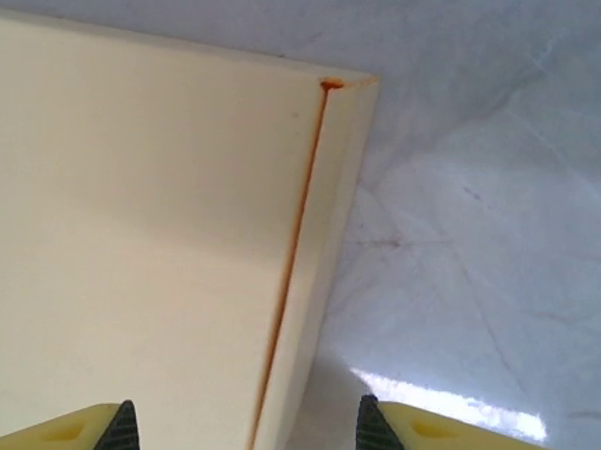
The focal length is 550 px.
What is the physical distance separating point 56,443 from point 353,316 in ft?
0.334

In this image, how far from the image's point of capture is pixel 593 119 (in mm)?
132

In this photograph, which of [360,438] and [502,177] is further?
[502,177]

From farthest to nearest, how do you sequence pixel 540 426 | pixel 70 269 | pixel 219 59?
1. pixel 540 426
2. pixel 70 269
3. pixel 219 59

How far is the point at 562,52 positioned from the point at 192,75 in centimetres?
8.3

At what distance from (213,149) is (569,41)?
0.083 metres

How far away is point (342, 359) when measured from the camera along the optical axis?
0.165m

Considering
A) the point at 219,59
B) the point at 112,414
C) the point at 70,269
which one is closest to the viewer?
the point at 112,414

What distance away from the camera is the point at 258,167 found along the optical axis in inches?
4.51

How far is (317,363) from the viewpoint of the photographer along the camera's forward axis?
0.168 metres

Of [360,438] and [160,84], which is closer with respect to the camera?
[360,438]

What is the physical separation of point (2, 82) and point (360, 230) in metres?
0.099

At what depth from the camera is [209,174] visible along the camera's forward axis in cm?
11.7

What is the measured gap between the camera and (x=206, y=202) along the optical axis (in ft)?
0.391

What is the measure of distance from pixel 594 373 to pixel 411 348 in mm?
45

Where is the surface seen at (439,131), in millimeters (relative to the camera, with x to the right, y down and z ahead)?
(34, -23, 141)

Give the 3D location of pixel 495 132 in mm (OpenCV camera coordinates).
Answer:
(46, -22, 138)

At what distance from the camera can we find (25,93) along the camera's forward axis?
0.123 m

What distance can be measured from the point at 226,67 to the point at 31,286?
0.079 m

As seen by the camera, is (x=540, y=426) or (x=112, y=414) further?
(x=540, y=426)

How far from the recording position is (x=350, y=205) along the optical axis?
148mm

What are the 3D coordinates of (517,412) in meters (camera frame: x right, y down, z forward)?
(0.058, 0.051, 0.155)

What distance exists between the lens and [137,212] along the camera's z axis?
0.124 metres
